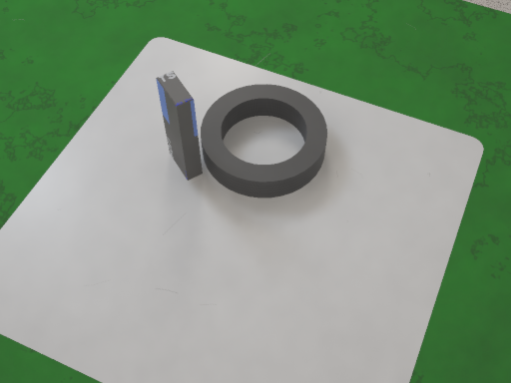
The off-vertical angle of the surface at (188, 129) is 0°.
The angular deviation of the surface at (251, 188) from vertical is 0°.
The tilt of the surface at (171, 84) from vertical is 90°.
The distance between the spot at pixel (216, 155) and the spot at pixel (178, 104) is 3.1 inches.
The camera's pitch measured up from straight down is 34°.
